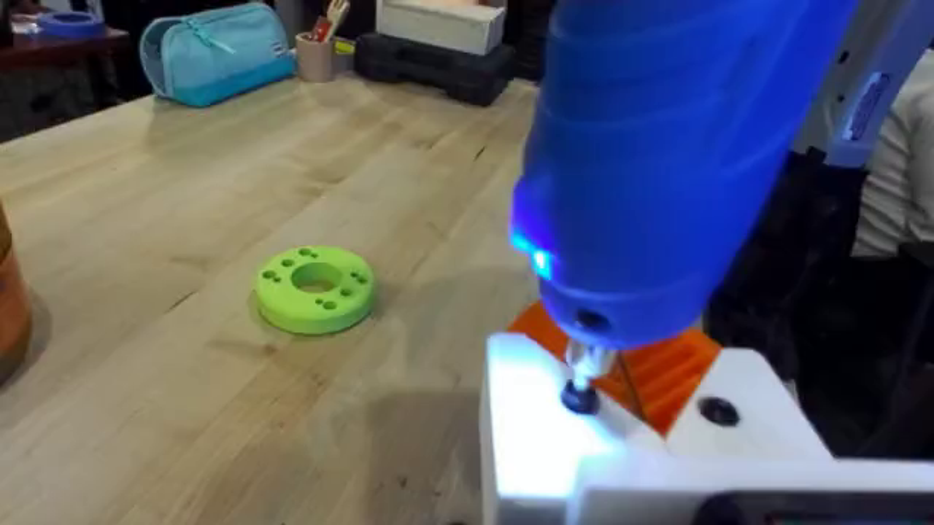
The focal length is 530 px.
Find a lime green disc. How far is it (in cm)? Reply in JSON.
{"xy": [317, 286], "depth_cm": 41.3}
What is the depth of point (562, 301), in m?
0.11
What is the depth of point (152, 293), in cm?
38.9
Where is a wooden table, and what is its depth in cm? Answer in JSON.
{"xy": [221, 191], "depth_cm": 51.8}
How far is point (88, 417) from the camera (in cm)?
30.0
